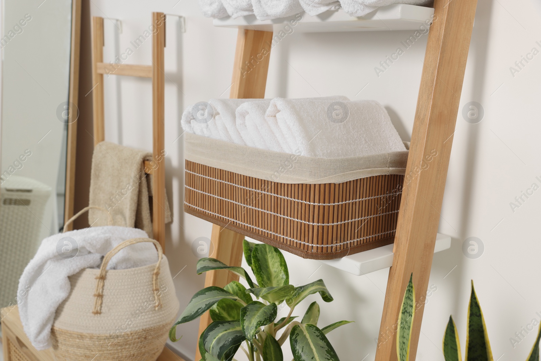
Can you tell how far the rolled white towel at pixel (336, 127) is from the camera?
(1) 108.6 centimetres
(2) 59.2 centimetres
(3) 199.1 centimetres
1
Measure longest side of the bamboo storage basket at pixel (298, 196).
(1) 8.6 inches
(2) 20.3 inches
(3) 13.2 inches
3
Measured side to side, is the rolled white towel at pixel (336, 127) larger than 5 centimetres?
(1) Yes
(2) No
1
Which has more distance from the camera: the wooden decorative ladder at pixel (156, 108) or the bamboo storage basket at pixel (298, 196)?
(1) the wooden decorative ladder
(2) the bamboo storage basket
1
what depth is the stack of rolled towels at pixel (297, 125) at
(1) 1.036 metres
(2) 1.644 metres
1
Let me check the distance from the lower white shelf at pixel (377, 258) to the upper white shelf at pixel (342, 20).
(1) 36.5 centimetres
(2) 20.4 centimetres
1
